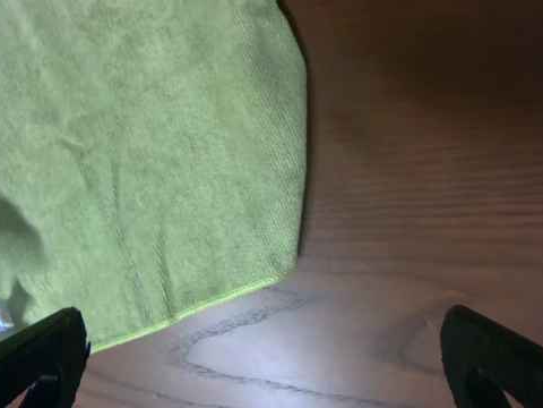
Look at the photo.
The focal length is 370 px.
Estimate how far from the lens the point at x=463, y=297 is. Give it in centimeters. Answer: 20.6 centimeters
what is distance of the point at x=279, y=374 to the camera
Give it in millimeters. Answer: 233 millimeters
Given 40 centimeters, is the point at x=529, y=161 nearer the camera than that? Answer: Yes
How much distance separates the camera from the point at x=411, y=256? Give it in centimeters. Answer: 21.0 centimeters
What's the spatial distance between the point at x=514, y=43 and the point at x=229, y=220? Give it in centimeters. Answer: 18.2 centimeters
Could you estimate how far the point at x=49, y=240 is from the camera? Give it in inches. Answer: 10.3 inches
